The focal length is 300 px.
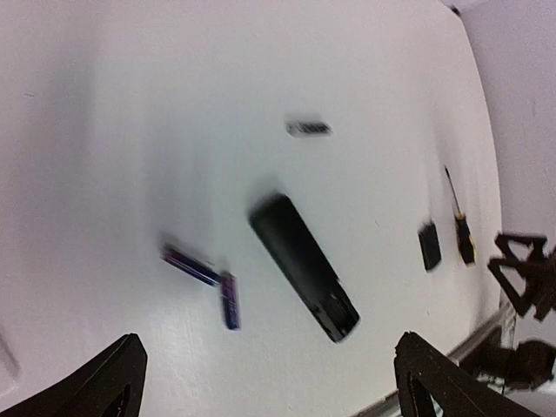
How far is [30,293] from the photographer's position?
14.9 cm

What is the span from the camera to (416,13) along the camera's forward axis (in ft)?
1.360

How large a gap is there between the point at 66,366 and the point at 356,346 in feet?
0.889

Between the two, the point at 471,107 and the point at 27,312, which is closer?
the point at 27,312

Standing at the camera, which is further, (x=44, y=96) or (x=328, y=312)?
(x=328, y=312)

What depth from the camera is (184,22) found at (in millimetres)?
213

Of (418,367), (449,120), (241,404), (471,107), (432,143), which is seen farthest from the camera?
(471,107)

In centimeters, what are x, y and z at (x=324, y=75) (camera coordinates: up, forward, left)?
(13.8, 28.6, -5.0)

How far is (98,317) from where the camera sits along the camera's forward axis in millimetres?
172

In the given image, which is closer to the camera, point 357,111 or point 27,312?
point 27,312

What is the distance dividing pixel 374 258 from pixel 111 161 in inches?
10.39

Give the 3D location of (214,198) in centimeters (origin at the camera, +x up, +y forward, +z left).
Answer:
(0.8, 22.1, 4.8)

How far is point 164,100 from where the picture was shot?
0.205 m

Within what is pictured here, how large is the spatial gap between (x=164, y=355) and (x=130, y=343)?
0.431 ft

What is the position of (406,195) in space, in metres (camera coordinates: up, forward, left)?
(0.015, 0.337, -0.156)

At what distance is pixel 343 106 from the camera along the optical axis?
11.58 inches

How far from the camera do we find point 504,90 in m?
0.522

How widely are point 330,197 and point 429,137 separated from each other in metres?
0.213

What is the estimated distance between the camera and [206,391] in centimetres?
20.6

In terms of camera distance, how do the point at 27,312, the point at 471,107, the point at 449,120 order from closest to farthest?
the point at 27,312
the point at 449,120
the point at 471,107

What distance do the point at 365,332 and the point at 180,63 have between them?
0.316 meters

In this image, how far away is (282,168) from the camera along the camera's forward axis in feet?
0.829

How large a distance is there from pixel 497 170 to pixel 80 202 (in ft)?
2.348
